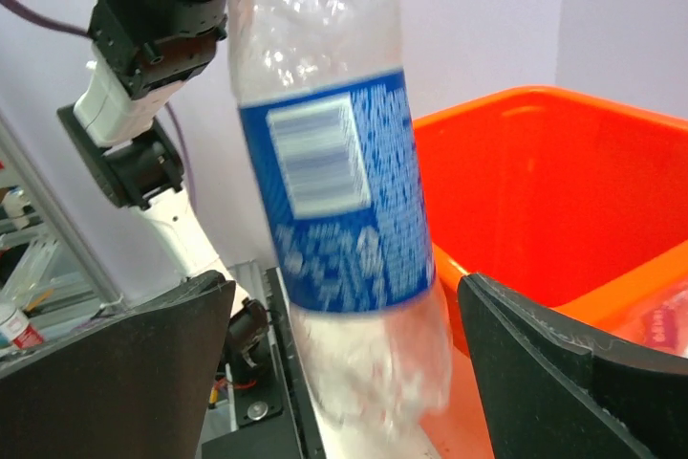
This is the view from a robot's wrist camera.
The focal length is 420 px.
The TCP must translate sideways to align with the blue label seen at (329, 138), by 0.4 centimetres to the left.
The TCP must translate sideways to align with the bottle seen at (314, 48), by 0.7 centimetres to the left.
The TCP must translate sideways to align with the bin seen at (592, 195), by 27.5 centimetres to the right.
The gripper's remaining advance to be level with the bin seen at (592, 195) is 24.6 centimetres.
The forward distance from the fingertips along the gripper's axis to the blue label seen at (329, 138) is 1.3 centimetres.
